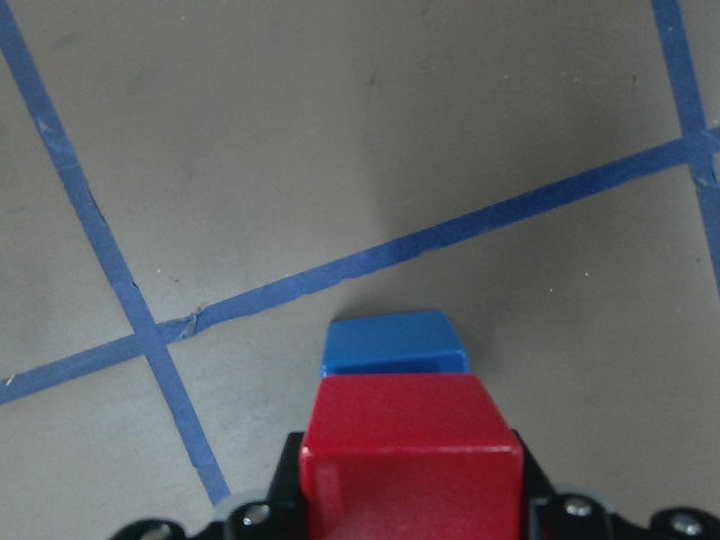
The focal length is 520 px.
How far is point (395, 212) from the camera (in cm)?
21.2
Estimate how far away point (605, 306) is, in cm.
22.1
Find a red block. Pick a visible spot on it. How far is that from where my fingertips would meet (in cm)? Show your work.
Where the fingertips would meet: at (401, 462), depth ≈ 16.0 cm
Red block: at (411, 456), depth ≈ 11.8 cm
Ahead = object depth - fingertip depth = 11.8 - 16.0 = -4.2 cm
Right of the fingertips ≈ -0.1 cm
Down from the fingertips ≈ -1.7 cm
Straight-line distance = sqrt(ahead^2 + right^2 + down^2) = sqrt((-4.2)^2 + (-0.1)^2 + (-1.7)^2) = 4.5 cm
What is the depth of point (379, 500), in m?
0.119
